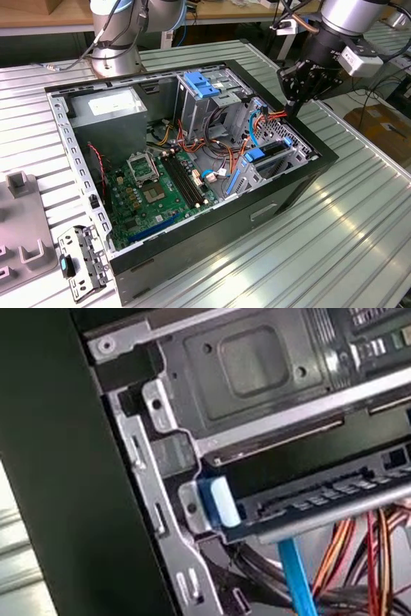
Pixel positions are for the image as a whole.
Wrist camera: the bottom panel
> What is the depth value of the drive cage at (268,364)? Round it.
34 centimetres.
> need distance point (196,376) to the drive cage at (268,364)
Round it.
4 centimetres.
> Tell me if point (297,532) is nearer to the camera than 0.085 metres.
No.
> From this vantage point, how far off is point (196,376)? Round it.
34 centimetres.
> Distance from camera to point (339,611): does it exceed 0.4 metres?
No.
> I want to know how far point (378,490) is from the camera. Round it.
20 centimetres.
